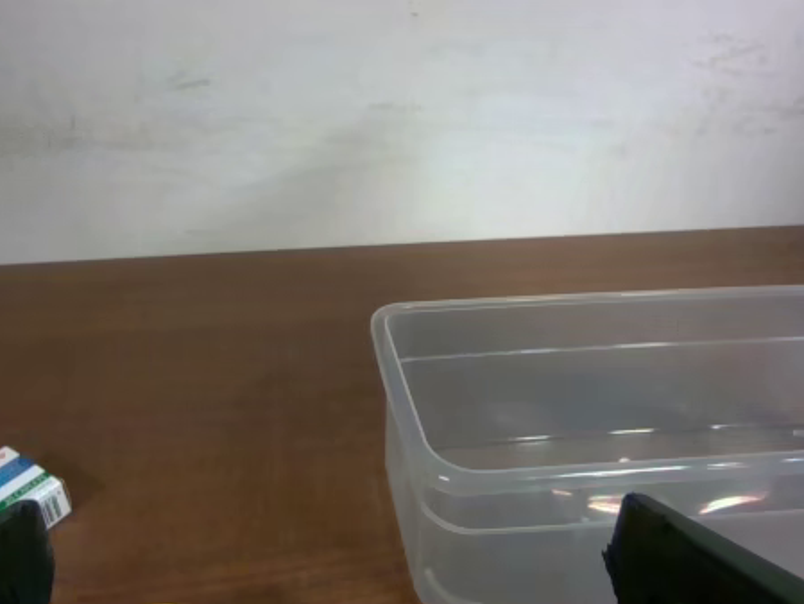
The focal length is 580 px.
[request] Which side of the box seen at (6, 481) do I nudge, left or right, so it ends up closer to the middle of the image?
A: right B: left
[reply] B
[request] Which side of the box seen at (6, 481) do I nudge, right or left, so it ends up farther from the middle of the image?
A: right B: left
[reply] A
